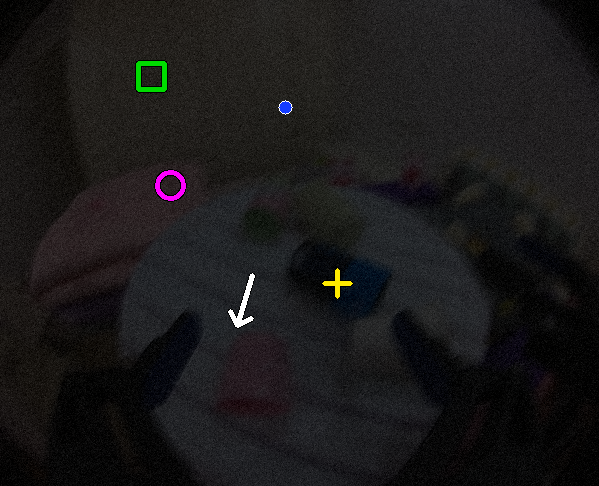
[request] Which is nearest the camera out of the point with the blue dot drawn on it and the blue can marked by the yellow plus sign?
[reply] The blue can marked by the yellow plus sign sits closer.
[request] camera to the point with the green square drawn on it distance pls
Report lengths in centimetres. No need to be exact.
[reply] That's 115 centimeters.
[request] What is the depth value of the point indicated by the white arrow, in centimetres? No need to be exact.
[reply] Roughly 25 centimeters from the viewpoint.
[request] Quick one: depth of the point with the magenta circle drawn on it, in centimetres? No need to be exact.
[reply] Maybe 103 centimeters.
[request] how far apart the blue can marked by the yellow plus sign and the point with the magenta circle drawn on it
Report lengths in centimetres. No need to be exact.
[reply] Straight line: 110 centimeters.
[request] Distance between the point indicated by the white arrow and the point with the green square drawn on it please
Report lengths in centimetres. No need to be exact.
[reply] My estimate is 196 centimeters.
